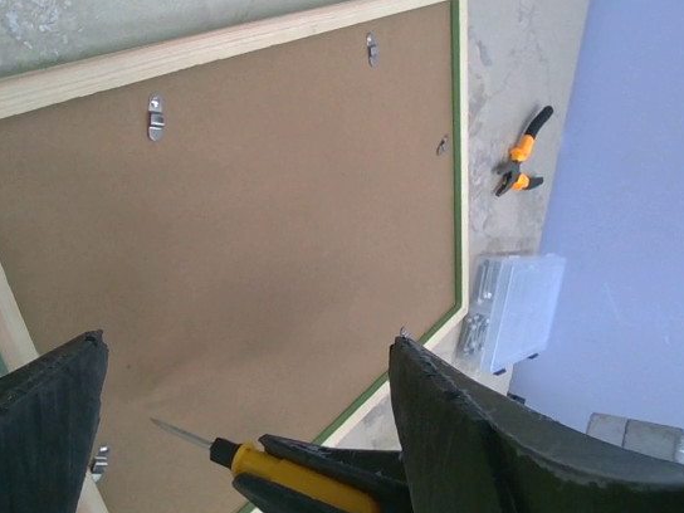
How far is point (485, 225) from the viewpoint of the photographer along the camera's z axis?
0.652 metres

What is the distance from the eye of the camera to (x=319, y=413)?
449 mm

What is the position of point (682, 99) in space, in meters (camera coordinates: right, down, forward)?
(0.453, -0.210, 0.779)

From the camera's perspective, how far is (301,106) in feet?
1.158

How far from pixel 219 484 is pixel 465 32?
0.422m

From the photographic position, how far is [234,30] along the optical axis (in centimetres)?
29.0

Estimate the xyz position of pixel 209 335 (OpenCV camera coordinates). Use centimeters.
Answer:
(-8.3, 4.9, 32.9)

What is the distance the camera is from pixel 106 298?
26.6cm

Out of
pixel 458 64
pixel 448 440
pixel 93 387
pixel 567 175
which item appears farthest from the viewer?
pixel 567 175

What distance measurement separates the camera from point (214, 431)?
1.153ft

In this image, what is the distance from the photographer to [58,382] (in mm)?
105

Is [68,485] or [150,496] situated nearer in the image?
[68,485]

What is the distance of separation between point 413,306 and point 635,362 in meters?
0.459

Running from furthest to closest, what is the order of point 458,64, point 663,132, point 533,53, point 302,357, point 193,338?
point 663,132
point 533,53
point 458,64
point 302,357
point 193,338

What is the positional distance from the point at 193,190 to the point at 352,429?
1.012ft

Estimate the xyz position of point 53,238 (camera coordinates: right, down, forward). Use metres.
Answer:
(-0.135, -0.008, 0.238)

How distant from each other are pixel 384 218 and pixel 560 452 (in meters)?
0.388

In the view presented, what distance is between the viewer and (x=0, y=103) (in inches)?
8.00

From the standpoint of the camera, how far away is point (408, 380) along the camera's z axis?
13.0cm

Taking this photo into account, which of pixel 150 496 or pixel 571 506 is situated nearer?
pixel 571 506

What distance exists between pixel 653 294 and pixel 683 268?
2.00 inches

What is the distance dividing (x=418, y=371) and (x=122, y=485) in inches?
10.07
